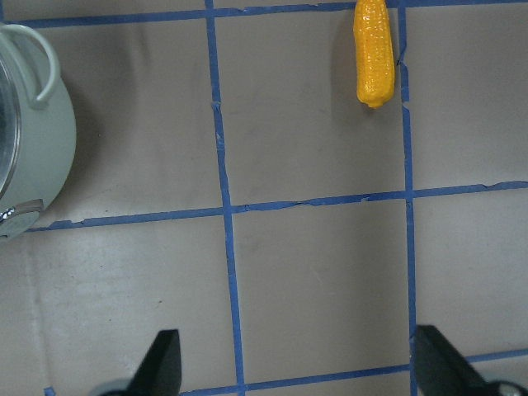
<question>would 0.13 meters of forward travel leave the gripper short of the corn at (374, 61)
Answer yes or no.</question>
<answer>Yes</answer>
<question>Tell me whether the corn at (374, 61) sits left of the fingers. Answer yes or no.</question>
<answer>No</answer>
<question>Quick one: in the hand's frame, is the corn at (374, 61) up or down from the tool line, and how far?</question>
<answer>Up by 0.187 meters</answer>
